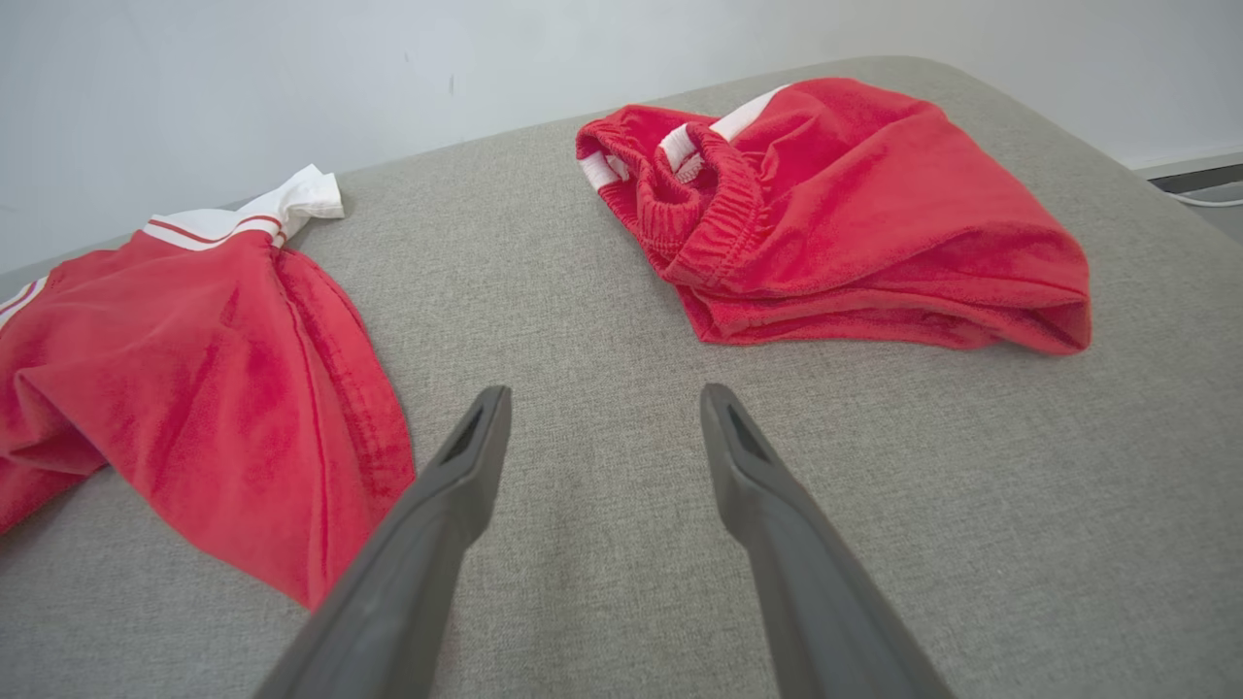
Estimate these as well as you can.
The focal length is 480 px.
Would you mind estimating how wide the garment @ (830, 221) is? No need to be exact.
17 cm
